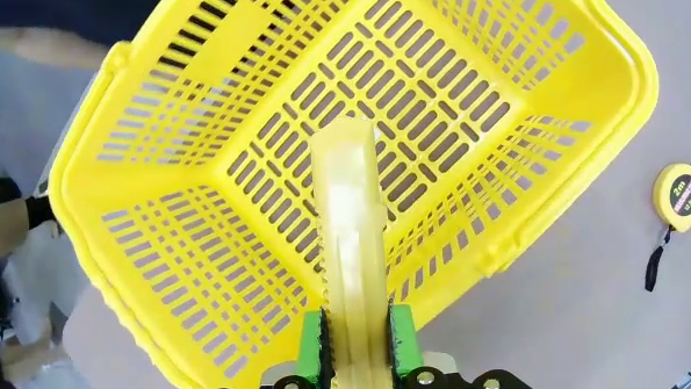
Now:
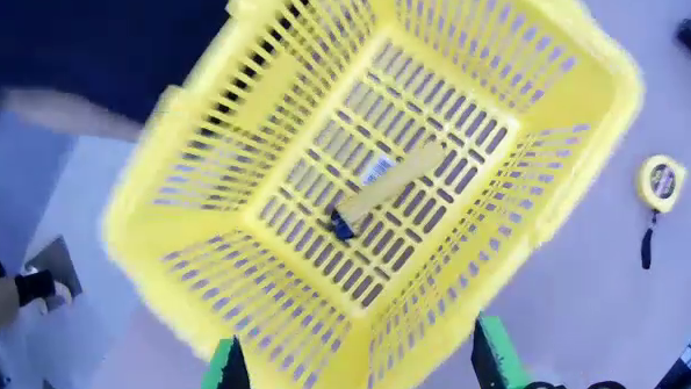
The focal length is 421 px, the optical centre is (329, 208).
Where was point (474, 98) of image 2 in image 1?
[475, 65]
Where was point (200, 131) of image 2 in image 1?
[143, 86]
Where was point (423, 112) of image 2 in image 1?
[415, 74]
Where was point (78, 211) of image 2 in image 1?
hidden
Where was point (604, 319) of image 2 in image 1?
[590, 338]
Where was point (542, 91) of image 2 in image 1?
[548, 69]
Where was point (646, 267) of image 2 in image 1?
[649, 290]
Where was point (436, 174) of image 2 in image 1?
[420, 147]
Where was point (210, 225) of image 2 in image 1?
[169, 180]
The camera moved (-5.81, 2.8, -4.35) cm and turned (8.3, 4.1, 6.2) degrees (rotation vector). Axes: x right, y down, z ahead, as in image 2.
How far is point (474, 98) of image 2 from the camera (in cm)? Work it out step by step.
Same point in image 1: (475, 65)
Lens distortion: too large to triangulate
Depth by eye ≈ 41.3 cm
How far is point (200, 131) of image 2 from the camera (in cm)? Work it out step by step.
Same point in image 1: (143, 86)
Lens distortion: too large to triangulate
Depth by eye ≈ 31.9 cm
